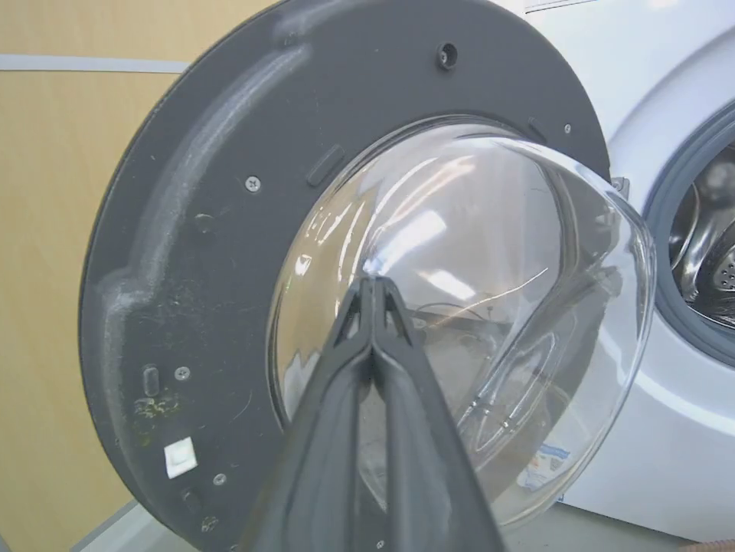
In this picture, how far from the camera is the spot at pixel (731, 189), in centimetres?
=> 62.5 cm.
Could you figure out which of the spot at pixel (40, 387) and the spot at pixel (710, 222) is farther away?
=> The spot at pixel (710, 222).
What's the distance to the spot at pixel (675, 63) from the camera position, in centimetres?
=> 33.2 cm.
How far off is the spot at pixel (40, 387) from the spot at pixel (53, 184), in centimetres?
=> 25.3 cm.
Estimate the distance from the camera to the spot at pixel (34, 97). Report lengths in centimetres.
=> 43.5 cm.
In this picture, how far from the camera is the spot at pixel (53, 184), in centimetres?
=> 46.2 cm.
